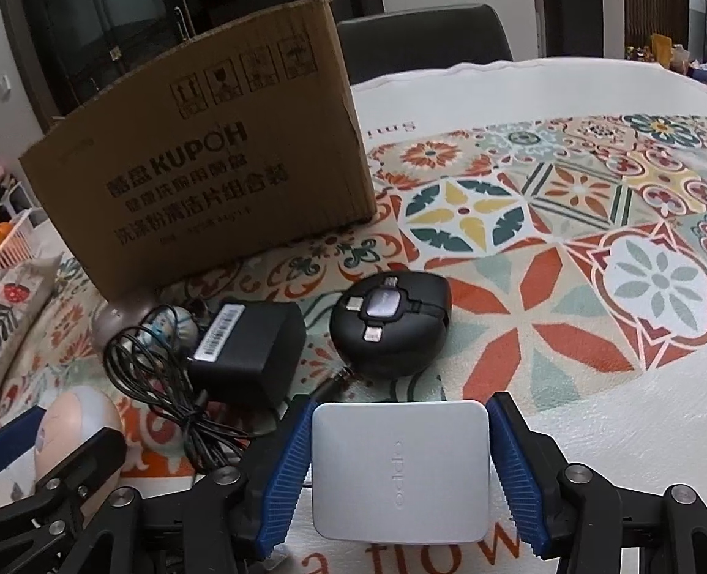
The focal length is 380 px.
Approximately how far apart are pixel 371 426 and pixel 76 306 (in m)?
0.351

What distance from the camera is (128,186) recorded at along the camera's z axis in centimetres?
20.5

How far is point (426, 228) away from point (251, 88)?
0.139m

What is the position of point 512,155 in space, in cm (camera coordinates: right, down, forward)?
(13.1, -11.3, 28.5)

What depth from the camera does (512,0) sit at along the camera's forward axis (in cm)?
104.1

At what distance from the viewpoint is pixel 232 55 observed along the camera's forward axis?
0.167 m

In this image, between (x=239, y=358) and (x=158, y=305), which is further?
(x=158, y=305)

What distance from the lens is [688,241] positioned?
0.558 feet

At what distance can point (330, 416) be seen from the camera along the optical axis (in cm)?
10.9

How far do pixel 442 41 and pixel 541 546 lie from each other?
32.75 inches

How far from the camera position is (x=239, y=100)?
0.185 metres

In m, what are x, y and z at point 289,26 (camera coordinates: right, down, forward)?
(-0.038, -0.135, 0.161)

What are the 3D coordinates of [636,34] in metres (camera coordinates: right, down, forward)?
(1.833, -1.784, 1.577)

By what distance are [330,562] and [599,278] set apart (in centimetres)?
18.9

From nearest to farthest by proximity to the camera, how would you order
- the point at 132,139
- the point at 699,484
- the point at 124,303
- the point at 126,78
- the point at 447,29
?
the point at 699,484 → the point at 126,78 → the point at 132,139 → the point at 124,303 → the point at 447,29

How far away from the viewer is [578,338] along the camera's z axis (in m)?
0.153

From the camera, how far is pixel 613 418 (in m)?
0.121

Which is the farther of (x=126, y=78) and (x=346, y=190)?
(x=346, y=190)

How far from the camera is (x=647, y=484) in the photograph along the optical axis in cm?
9.6

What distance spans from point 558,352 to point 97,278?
30.6cm

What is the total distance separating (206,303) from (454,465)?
19.3 cm

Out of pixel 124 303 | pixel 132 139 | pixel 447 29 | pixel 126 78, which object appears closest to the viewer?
pixel 126 78
